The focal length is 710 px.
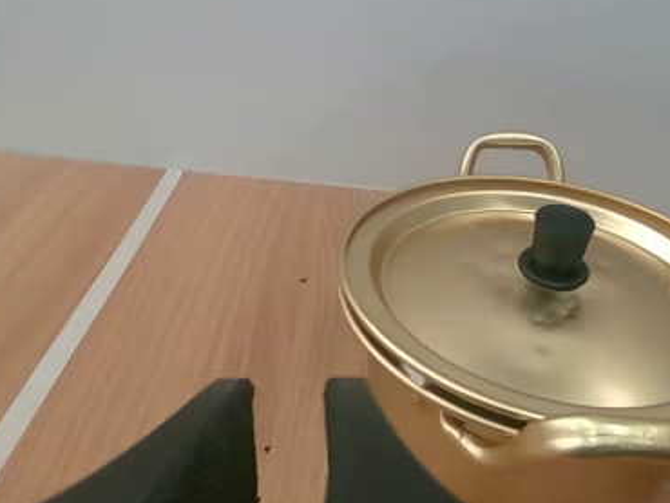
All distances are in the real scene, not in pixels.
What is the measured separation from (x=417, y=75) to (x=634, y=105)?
14.0 centimetres

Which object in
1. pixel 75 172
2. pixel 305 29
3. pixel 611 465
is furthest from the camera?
pixel 75 172

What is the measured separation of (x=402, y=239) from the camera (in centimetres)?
31.1

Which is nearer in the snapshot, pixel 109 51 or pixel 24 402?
pixel 24 402

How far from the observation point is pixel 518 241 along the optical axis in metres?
0.303

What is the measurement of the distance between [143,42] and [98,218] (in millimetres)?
116

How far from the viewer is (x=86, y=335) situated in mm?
348

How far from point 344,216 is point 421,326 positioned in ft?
0.706

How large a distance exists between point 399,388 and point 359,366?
8.9 centimetres

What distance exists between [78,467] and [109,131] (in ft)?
0.902

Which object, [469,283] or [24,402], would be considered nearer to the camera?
[469,283]

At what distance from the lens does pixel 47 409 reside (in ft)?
1.001

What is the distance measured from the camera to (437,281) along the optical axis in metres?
0.276

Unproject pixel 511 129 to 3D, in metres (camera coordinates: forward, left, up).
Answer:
(0.457, -0.116, 0.080)

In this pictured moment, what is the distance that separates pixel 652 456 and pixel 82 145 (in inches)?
16.94

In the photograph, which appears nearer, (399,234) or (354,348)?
(399,234)

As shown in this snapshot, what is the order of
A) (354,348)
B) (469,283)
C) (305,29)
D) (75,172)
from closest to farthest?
(469,283), (354,348), (305,29), (75,172)

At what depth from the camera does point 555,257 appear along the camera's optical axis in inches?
10.44

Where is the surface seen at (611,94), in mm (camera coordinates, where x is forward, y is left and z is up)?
(434, -175, 99)

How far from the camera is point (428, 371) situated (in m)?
0.228

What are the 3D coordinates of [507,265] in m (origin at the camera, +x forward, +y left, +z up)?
(0.281, -0.070, -0.005)

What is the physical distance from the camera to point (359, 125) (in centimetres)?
46.7

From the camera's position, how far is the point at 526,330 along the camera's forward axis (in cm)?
24.8
